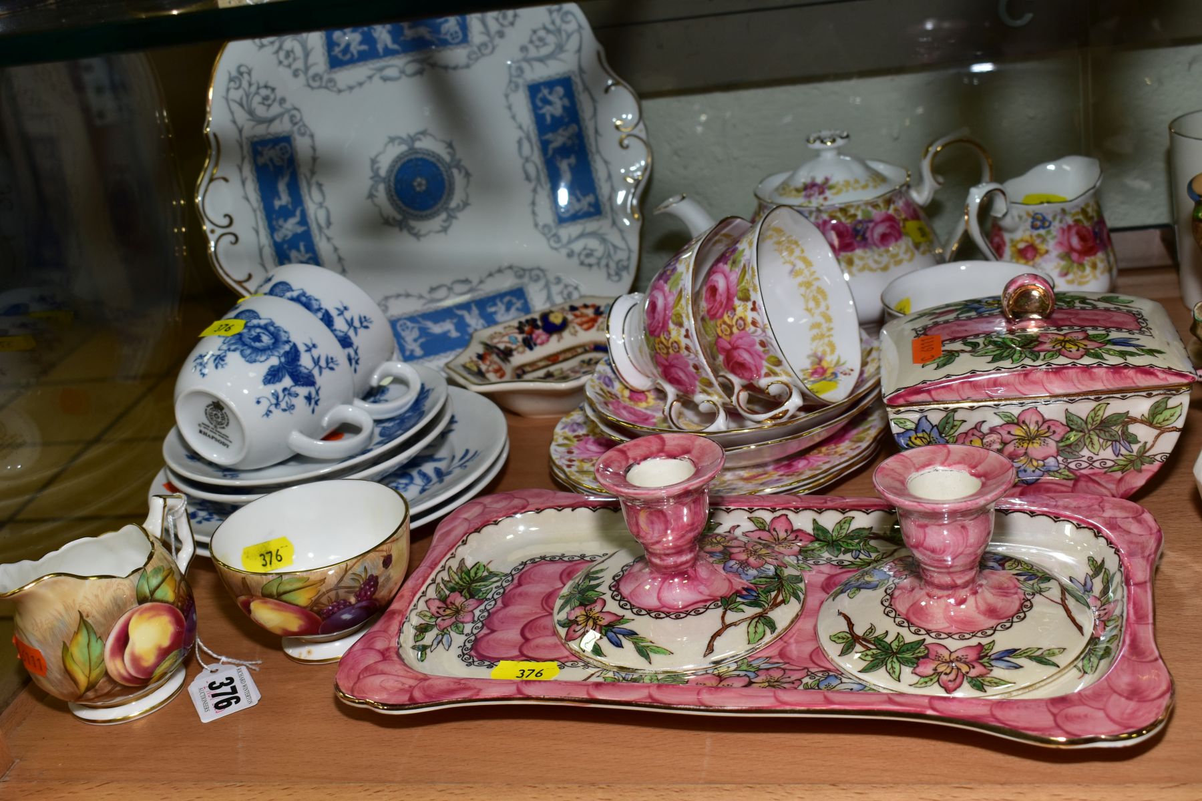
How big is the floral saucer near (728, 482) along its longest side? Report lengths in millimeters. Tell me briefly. 148 millimeters.
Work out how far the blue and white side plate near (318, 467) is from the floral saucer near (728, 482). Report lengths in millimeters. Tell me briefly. My estimate is 190 millimeters.
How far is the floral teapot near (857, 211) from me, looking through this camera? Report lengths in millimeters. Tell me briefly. Around 874 millimeters.
